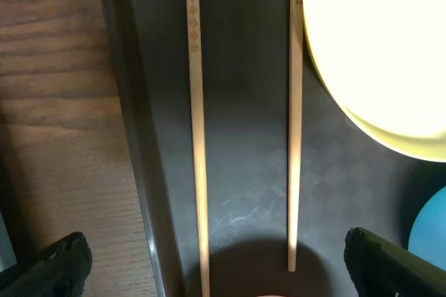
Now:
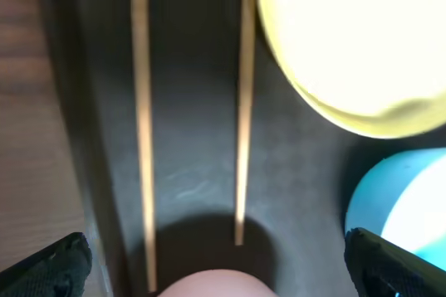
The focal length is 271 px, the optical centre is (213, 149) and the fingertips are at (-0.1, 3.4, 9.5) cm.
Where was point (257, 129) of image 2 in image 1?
[308, 154]
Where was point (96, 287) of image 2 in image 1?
out of view
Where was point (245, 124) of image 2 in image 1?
[296, 149]
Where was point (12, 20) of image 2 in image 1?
[86, 67]
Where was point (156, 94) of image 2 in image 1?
[209, 127]
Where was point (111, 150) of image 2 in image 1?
[169, 177]
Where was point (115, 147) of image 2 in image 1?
[172, 175]
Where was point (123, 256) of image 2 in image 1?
[179, 280]
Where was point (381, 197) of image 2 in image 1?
out of view
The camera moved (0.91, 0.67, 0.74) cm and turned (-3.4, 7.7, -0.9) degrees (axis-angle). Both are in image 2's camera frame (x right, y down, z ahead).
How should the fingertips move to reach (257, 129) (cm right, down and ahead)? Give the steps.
In image 1: (308, 154)
Lens distortion: small
With the camera's turn undone = (308, 154) rotated by (3.4, -7.7, 0.9) degrees = (269, 139)
Shift in x = 269 − 257 = 12 px
Pixels from centre = 269 − 213 = 56 px
Depth = (focal length × move right − pixels from centre × move ahead) / shift = (271 × 0.91 − 56 × 0.74) / 12 = (246.61 − 41.44) / 12 = 205.17 / 12 = 17.1 cm
Right of the camera = (x − centre x) × depth / focal length = (257 − 213) × 17.1 / 271 = 2.8 cm
Down from the camera = (y − centre y) × depth / focal length = (129 − 149) × 17.1 / 271 = -1.3 cm
From the fingertips = (right, down, depth) − fingertips = (2.8, -1.3, 17.1) − (-0.1, 3.4, 9.5) = (2.9, -4.7, 7.6) cm
Between the fingers? no
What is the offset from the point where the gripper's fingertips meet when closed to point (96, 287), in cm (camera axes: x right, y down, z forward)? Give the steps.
In image 1: out of view, so can't triangulate
Depth by eye ≈ 17.0 cm
Right of the camera = (x − centre x) × depth / focal length = (96 − 213) × 17.0 / 271 = -7.3 cm
Down from the camera = (y − centre y) × depth / focal length = (287 − 149) × 17.0 / 271 = 8.7 cm
From the fingertips = (right, down, depth) − fingertips = (-7.3, 8.7, 17.0) − (-0.1, 3.4, 9.5) = (-7.2, 5.3, 7.5) cm
Between the fingers? no
